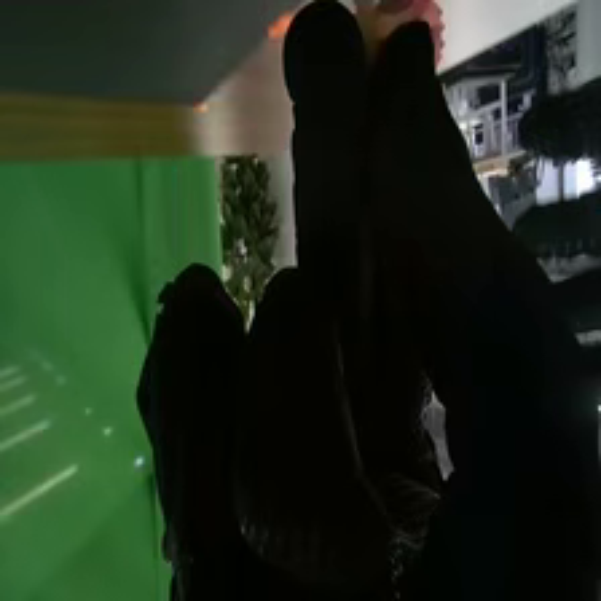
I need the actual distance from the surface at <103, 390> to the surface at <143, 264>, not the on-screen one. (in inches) 11.8 inches.
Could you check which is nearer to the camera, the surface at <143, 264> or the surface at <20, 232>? The surface at <20, 232>.
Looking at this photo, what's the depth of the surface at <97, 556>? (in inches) 42.0 inches.
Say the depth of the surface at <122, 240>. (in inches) 44.9 inches.
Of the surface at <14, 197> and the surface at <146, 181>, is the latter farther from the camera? Yes.
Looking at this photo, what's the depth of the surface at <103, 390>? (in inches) 42.8 inches.
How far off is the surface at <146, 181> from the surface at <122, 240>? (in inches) 6.6 inches.
